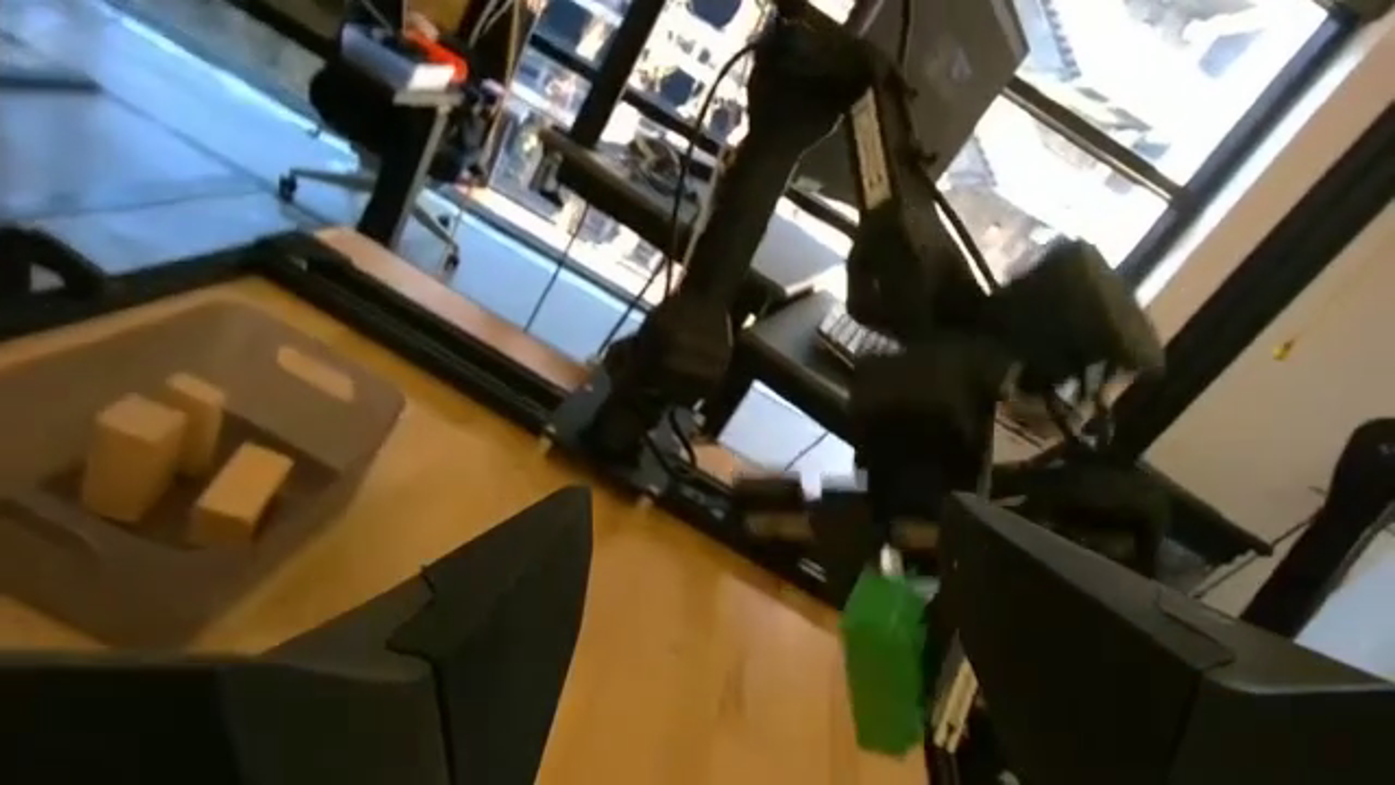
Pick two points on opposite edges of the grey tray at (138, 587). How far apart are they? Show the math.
Real span ~ 22.0 cm
Edges: (72, 624), (248, 308)
Apparent span = sqrt((248 - 72)**2 + (624 - 308)**2) = 362 px
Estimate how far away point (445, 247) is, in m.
3.079
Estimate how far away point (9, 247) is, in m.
0.490
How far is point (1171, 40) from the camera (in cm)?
306.5
